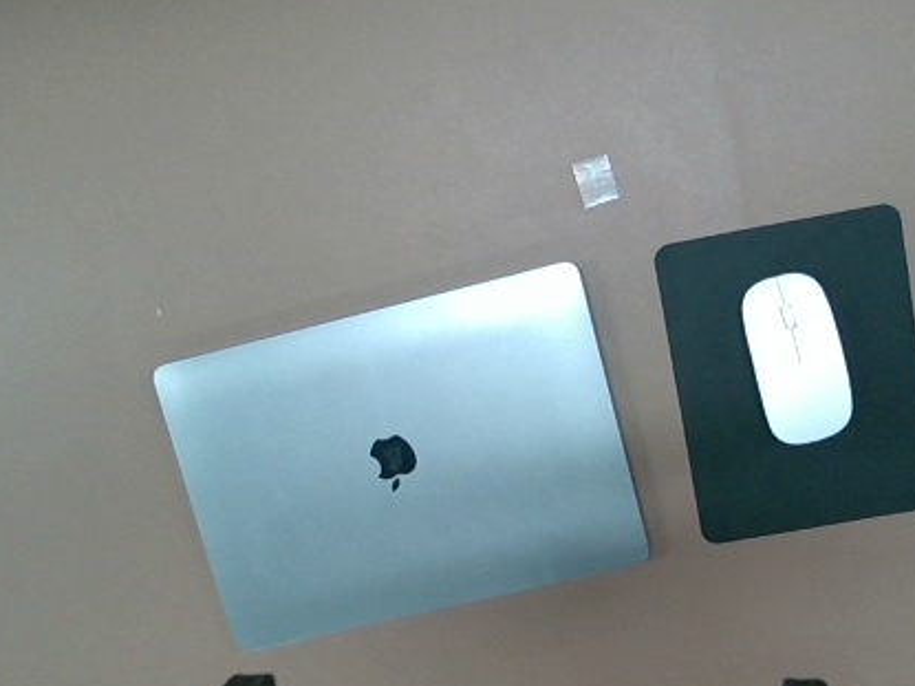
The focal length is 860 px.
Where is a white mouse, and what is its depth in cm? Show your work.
Position in the image: (790, 327)
Endpoints: (778, 277), (817, 440)
Size in the image = sqrt((817 - 778)^2 + (440 - 277)^2) = 168 px
Real size ≈ 11.2 cm
Depth = focal length * real size / size in the image = 860 * 11.2 / 168 = 57.3 cm
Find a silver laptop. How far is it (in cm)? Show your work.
Position in the image: (408, 459)
Endpoints: (195, 515), (612, 409)
Size in the image = sqrt((612 - 195)^2 + (515 - 409)^2) = 430 px
Real size ≈ 30.0 cm
Depth = focal length * real size / size in the image = 860 * 30.0 / 430 = 60.0 cm
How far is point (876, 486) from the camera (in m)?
0.579
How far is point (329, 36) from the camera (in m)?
0.556
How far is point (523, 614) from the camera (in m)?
0.603
